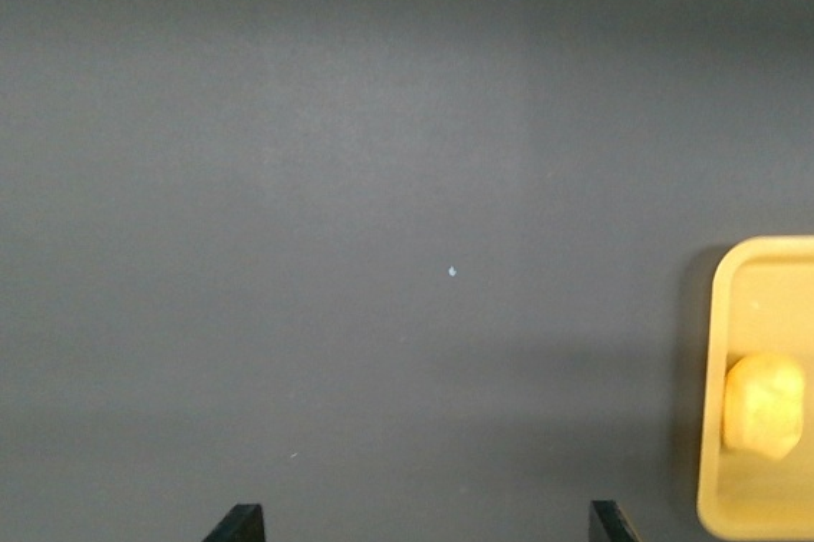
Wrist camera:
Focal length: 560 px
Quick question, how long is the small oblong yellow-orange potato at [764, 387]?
Approximately 8.3 centimetres.

